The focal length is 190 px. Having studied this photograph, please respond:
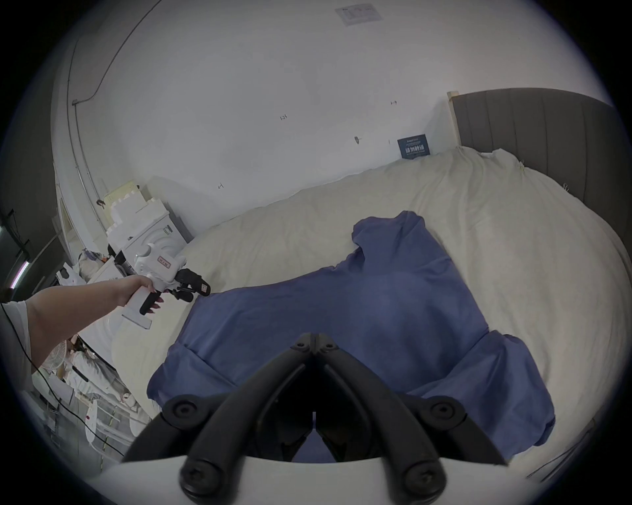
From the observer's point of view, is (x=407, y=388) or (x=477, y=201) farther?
(x=477, y=201)

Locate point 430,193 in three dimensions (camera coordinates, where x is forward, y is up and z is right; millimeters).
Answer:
(437, 163, 316)

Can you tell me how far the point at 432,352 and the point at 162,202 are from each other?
2118 millimetres

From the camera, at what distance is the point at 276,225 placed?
711 millimetres

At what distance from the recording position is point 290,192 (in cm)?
116.3

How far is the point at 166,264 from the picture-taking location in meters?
0.348

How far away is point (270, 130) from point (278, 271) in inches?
37.26

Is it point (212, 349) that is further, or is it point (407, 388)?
point (212, 349)

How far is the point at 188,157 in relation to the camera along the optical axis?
109.3 centimetres

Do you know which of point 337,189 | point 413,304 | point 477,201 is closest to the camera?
point 413,304

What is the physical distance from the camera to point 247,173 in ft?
3.692

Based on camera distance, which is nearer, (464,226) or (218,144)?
(464,226)

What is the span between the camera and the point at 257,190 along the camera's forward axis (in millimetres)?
1190

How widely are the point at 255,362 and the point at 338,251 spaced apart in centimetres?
27.5

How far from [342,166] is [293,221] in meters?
0.569

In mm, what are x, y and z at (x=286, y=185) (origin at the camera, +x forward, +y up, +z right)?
(1139, 434, -188)

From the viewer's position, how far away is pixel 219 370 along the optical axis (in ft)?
0.824

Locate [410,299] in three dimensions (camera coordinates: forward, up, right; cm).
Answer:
(23.5, -6.5, 13.3)

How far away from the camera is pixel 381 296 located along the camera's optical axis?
26.3 centimetres

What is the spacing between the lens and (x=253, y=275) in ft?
1.531

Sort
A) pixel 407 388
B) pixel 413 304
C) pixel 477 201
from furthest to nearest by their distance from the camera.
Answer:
pixel 477 201, pixel 413 304, pixel 407 388

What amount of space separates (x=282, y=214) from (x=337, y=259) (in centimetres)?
48.8

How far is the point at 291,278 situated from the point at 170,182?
1628mm
